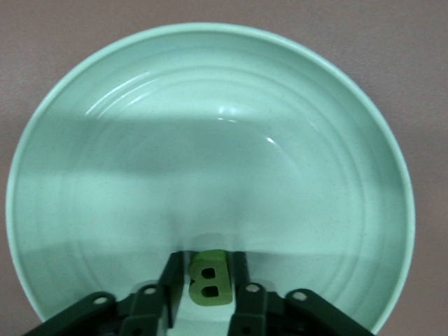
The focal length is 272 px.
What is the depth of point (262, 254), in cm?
15.1
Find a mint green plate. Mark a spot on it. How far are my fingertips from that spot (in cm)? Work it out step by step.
Where the fingertips would meet: at (207, 267), depth ≈ 16.4 cm
Mint green plate: at (210, 140), depth ≈ 14.3 cm
Ahead = object depth − fingertip depth = 14.3 − 16.4 = -2.1 cm
Right of the fingertips ≈ 0.3 cm
Down from the fingertips ≈ -7.5 cm
Distance = √(ahead² + right² + down²) = √((-2.1)² + 0.3² + (-7.5)²) = 7.8 cm
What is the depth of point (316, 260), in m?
0.148
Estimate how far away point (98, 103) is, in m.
0.134
